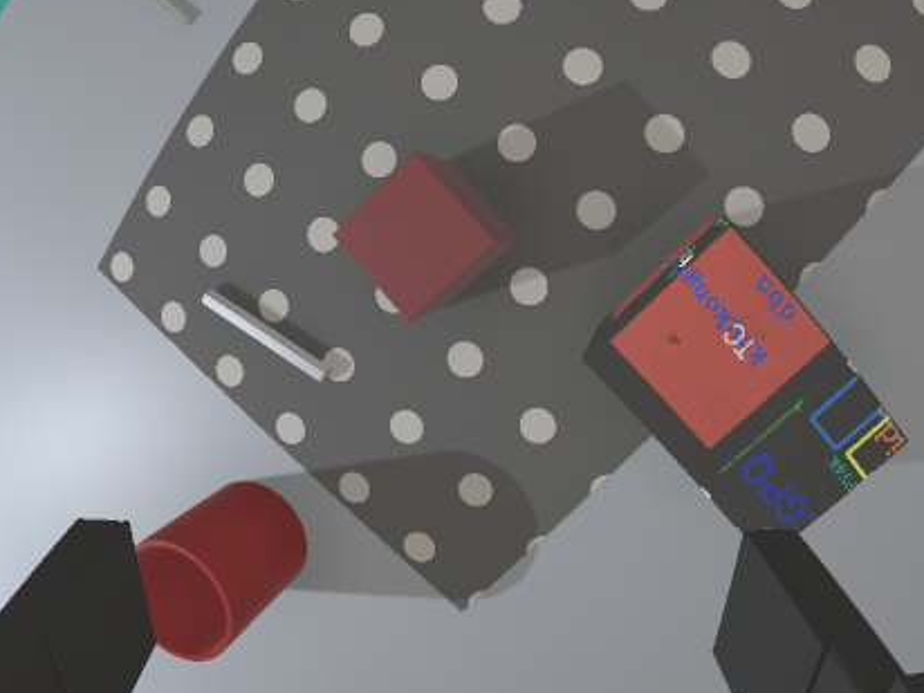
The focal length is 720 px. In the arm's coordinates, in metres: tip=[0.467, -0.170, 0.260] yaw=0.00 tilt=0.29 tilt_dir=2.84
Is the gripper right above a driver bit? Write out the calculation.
Driver bit: at (265, 335)
Going straight down, the gripper lands at: (588, 331)
Gap right in the picture ≈ -0.154 m
Gap up in the picture ≈ -0.009 m
Picture right, in the arm's axes = (cos(yaw), sin(yaw)) = (cos(0.00), sin(0.00)) = (1.000, 0.000)
Picture up, in the arm's axes = (-sin(yaw), cos(yaw)) = (0.000, 1.000)
Move = gap right × picture right + gap up × picture up = -0.154 × (1.000, 0.000) + (-0.009) × (0.000, 1.000) = (-0.154, -0.009) m
New position = tip + move = (0.467, -0.170) + (-0.154, -0.009) = (0.313, -0.179) m
Length of the move = √((-0.154)² + (-0.009)²) = 0.154 m
Lined up (within 0.02 m)? 0.154 ≥ 0.02, so no
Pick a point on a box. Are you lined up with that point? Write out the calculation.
Box: at (743, 384)
Going straight down, the gripper lands at: (588, 331)
Gap right in the picture ≈ 0.058 m
Gap up in the picture ≈ 0.001 m
Picture right, in the arm's axes = (cos(yaw), sin(yaw)) = (cos(0.00), sin(0.00)) = (1.000, 0.000)
Picture up, in the arm's axes = (-sin(yaw), cos(yaw)) = (0.000, 1.000)
Move = gap right × picture right + gap up × picture up = 0.058 × (1.000, 0.000) + 0.001 × (0.000, 1.000) = (0.058, 0.001) m
New position = tip + move = (0.467, -0.170) + (0.058, 0.001) = (0.525, -0.169) m
Length of the move = √(0.058² + 0.001²) = 0.058 m
Lined up (within 0.02 m)? 0.058 ≥ 0.02, so no
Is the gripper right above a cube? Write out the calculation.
Cube: at (424, 236)
Going straight down, the gripper lands at: (588, 331)
Gap right in the picture ≈ -0.060 m
Gap up in the picture ≈ 0.041 m
Picture right, in the arm's axes = (cos(yaw), sin(yaw)) = (cos(0.00), sin(0.00)) = (1.000, 0.000)
Picture up, in the arm's axes = (-sin(yaw), cos(yaw)) = (0.000, 1.000)
Move = gap right × picture right + gap up × picture up = -0.060 × (1.000, 0.000) + 0.041 × (0.000, 1.000) = (-0.060, 0.041) m
New position = tip + move = (0.467, -0.170) + (-0.060, 0.041) = (0.407, -0.129) m
Length of the move = √((-0.060)² + 0.041²) = 0.073 m
Lined up (within 0.02 m)? 0.073 ≥ 0.02, so no
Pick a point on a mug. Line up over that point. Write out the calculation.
Mug: at (238, 559)
Going straight down, the gripper lands at: (588, 331)
Gap right in the picture ≈ -0.148 m
Gap up in the picture ≈ -0.106 m
Picture right, in the arm's axes = (cos(yaw), sin(yaw)) = (cos(0.00), sin(0.00)) = (1.000, 0.000)
Picture up, in the arm's axes = (-sin(yaw), cos(yaw)) = (0.000, 1.000)
Move = gap right × picture right + gap up × picture up = -0.148 × (1.000, 0.000) + (-0.106) × (0.000, 1.000) = (-0.148, -0.106) m
New position = tip + move = (0.467, -0.170) + (-0.148, -0.106) = (0.319, -0.276) m
Length of the move = √((-0.148)² + (-0.106)²) = 0.182 m
Already lined up (within 0.02 m)? 0.182 ≥ 0.02, so no
